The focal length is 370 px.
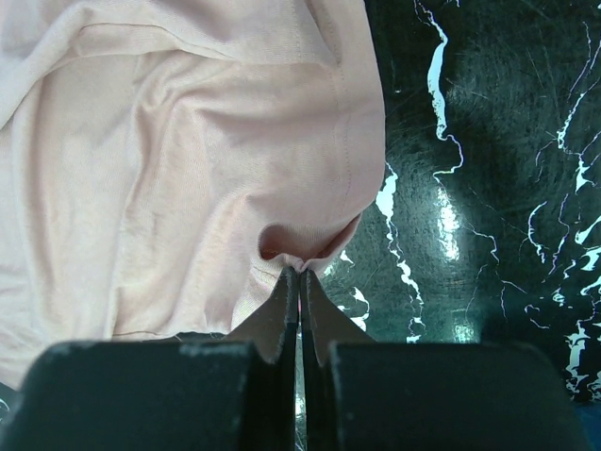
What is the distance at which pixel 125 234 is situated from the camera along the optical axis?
283 millimetres

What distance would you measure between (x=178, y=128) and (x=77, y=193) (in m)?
0.118

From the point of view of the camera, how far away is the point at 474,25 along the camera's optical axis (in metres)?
0.175

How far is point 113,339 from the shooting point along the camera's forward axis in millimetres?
362

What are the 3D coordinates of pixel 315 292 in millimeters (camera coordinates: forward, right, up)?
(116, 5, -21)

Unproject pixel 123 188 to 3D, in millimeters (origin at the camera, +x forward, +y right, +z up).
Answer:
(271, -130, 27)

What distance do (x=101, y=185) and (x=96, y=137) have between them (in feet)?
0.123

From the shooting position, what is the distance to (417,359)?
33 millimetres

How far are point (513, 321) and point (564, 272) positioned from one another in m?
0.047

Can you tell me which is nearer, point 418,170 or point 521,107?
point 521,107

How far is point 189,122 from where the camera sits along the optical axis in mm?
232

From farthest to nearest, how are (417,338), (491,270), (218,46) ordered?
(417,338), (491,270), (218,46)

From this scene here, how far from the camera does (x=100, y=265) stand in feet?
1.050

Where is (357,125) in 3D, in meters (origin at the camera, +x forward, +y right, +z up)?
(0.201, 0.031, 0.054)

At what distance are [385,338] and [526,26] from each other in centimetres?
21.5

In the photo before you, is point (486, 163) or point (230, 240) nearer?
point (486, 163)

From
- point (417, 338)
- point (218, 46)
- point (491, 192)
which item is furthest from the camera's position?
point (417, 338)

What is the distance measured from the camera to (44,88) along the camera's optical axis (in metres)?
0.244

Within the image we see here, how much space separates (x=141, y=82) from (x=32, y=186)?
14.1cm

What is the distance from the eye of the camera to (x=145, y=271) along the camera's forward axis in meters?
0.305

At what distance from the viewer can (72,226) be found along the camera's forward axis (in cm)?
31.0

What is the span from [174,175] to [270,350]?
0.207 m

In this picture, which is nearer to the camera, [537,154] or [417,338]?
[537,154]
